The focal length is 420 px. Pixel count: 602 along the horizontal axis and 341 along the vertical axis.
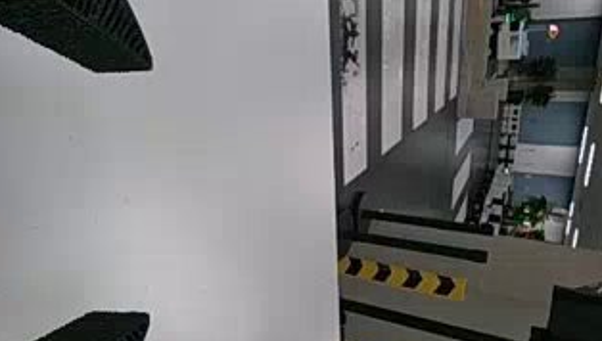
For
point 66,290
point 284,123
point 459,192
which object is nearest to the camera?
point 66,290

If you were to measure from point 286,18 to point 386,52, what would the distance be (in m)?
2.794

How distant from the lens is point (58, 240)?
0.281 metres

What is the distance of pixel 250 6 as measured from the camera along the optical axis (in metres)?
0.440

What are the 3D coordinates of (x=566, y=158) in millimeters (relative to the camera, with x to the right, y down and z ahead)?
(8984, -419, 13888)

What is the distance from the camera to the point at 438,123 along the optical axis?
5.080m

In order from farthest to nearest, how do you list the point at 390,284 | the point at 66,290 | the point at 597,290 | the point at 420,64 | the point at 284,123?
the point at 420,64
the point at 390,284
the point at 597,290
the point at 284,123
the point at 66,290

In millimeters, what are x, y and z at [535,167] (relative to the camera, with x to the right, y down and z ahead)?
(8278, -97, 14491)

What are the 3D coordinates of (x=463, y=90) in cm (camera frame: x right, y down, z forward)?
(243.1, -119.1, 625.9)

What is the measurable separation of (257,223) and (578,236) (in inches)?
507.86

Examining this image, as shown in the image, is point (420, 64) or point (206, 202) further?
point (420, 64)

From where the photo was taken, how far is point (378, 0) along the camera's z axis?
2.879m

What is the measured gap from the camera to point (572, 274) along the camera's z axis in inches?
95.70

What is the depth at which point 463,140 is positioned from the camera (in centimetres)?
720.6

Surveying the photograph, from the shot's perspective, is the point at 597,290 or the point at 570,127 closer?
the point at 597,290

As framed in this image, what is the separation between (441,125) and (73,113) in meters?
5.441

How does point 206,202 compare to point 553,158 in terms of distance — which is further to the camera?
point 553,158

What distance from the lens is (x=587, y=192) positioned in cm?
1077.2

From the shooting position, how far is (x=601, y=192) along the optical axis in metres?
9.053

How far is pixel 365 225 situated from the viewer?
308.6cm

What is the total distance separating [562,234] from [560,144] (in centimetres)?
350.8

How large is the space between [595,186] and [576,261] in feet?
29.512

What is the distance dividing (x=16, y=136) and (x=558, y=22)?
1593.5 cm
